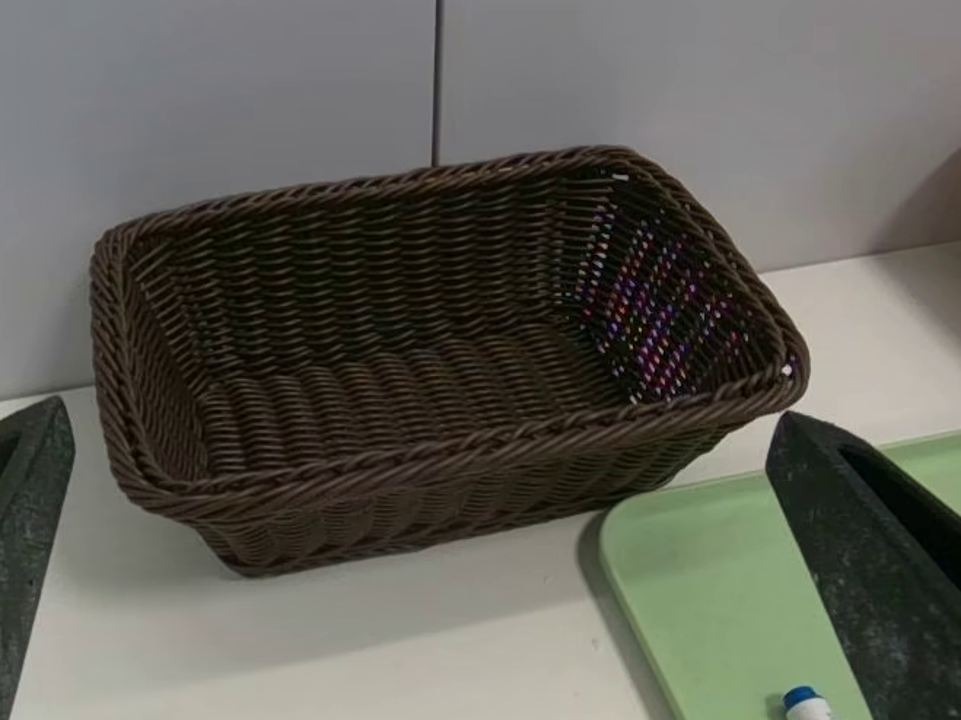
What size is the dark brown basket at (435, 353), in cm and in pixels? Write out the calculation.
Physical size ≈ 29.9 cm
Opposite edges: (101, 411), (770, 294)
Apparent size = √((770 - 101)² + (411 - 294)²) = 679 px
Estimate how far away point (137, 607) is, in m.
0.44
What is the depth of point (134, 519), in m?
0.48
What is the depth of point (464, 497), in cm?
41.8
